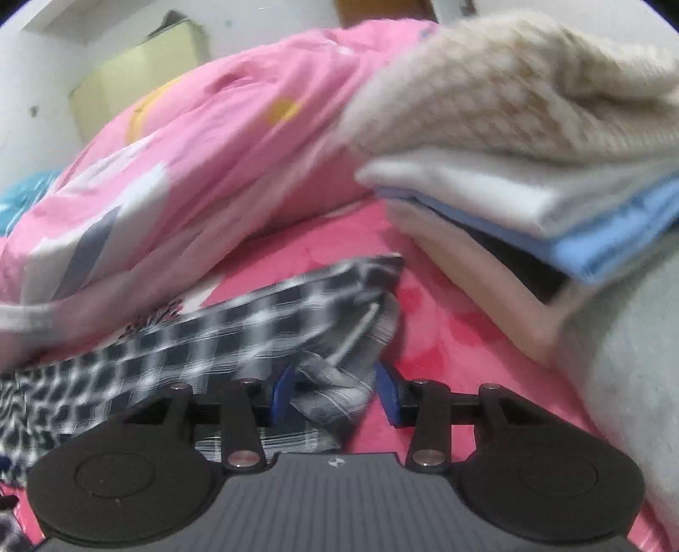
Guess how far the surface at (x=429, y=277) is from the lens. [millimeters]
308 millimeters

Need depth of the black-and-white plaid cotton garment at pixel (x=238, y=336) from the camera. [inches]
12.0 inches

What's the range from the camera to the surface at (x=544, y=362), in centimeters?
17.1 centimeters

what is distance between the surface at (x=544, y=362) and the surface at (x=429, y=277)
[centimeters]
15.6 centimeters

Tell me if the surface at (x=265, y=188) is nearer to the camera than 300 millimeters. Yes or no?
no

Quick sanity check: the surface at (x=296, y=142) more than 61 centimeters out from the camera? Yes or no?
no

